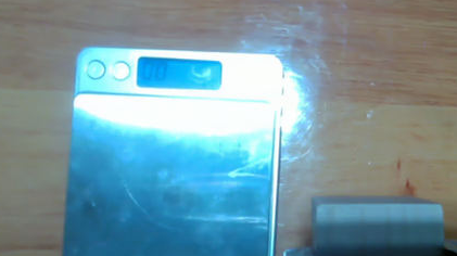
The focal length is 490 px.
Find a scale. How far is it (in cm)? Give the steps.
Pixel: (173, 194)
Edges: (68, 170), (276, 180)
Size in pixels = √((276 - 68)² + (180 - 170)²) = 208 px
Real size ≈ 10.4 cm
Distance = focal length · real size / size in pixels = 490 · 10.4 / 208 = 24.5 cm
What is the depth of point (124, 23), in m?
0.265
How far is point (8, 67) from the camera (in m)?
0.264
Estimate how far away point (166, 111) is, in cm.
25.0
